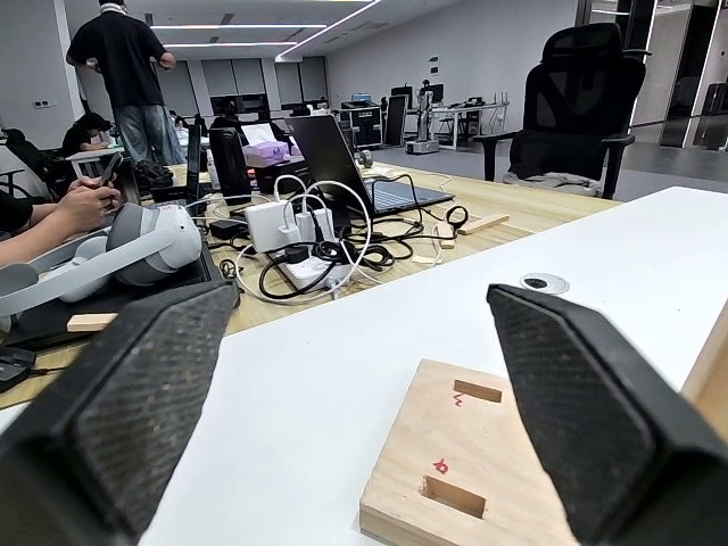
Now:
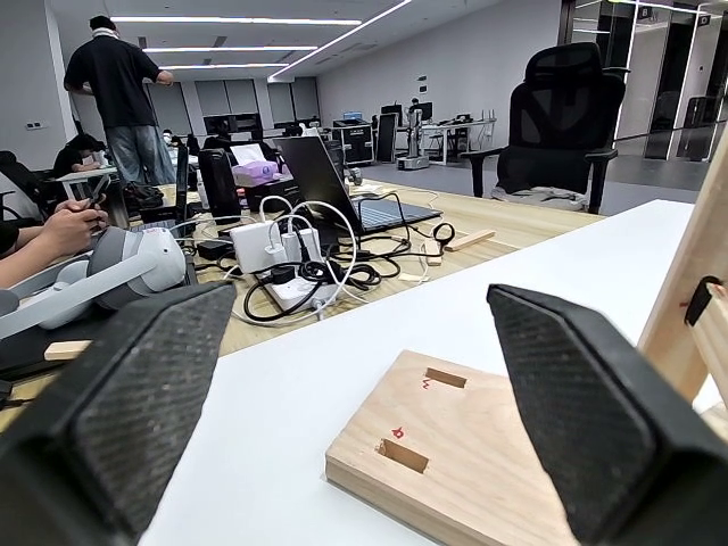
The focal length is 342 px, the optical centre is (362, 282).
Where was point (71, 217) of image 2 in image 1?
[86, 195]
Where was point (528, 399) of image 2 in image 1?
on the gripper
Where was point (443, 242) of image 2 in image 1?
[455, 226]
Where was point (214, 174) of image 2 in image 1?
[225, 154]
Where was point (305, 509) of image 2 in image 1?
[327, 474]
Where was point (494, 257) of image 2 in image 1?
[507, 241]
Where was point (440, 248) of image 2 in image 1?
[453, 231]
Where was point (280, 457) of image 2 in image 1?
[301, 427]
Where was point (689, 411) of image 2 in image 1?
on the gripper
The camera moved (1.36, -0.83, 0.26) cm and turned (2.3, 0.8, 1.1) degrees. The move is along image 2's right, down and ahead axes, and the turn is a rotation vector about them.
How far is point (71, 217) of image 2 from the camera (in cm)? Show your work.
Same point in image 1: (86, 195)
Lens distortion: small
Without the rotation = (86, 195) rotated by (-2.3, -0.8, -1.1) degrees = (79, 214)
Parallax in x = 79 - 71 = 8 px, too small to triangulate
Estimated depth ≈ 77.6 cm
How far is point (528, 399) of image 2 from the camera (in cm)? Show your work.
Same point in image 1: it moves with the camera, so can't triangulate
Estimated depth ≈ 7.9 cm
